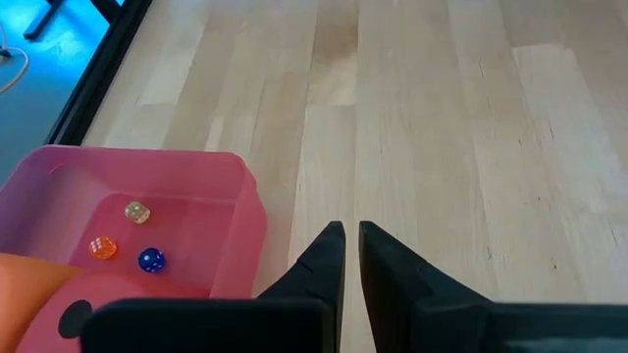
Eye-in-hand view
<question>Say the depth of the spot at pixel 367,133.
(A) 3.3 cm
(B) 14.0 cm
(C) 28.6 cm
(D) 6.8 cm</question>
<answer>C</answer>
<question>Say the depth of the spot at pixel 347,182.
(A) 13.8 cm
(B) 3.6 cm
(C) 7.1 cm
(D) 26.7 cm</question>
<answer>D</answer>
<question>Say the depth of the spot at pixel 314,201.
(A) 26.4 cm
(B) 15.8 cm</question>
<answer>A</answer>
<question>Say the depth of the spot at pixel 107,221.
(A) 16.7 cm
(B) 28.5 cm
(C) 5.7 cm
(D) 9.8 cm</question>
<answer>B</answer>
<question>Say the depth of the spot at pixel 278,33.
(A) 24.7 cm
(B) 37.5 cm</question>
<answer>B</answer>
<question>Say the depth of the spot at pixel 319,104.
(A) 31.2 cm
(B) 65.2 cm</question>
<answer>A</answer>
